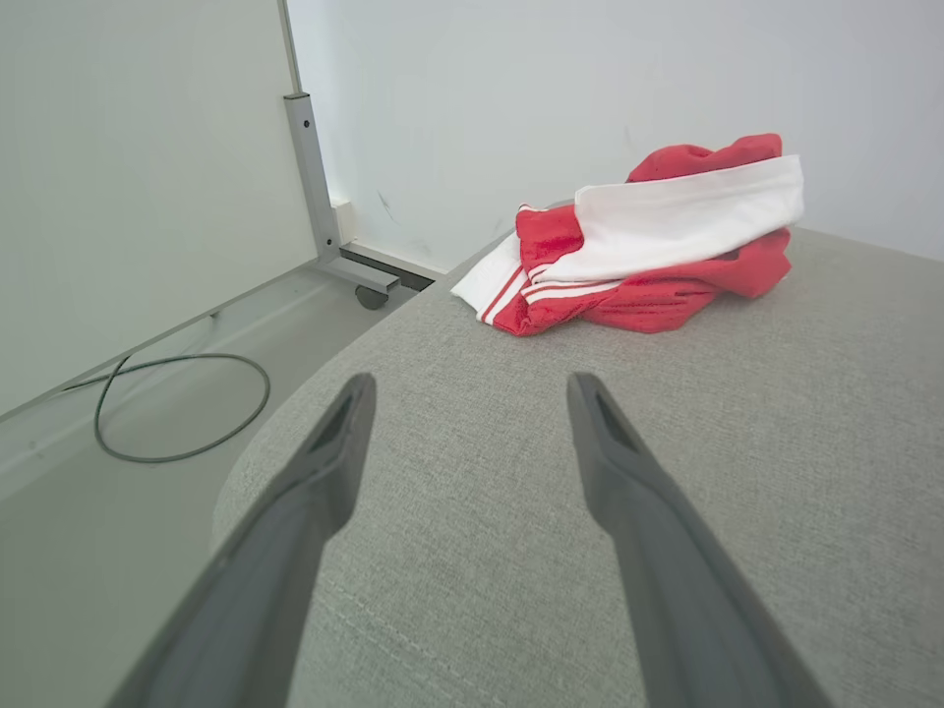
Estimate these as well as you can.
longest extent of the garment (mm) ... 214
the garment width, estimated (mm) ... 102
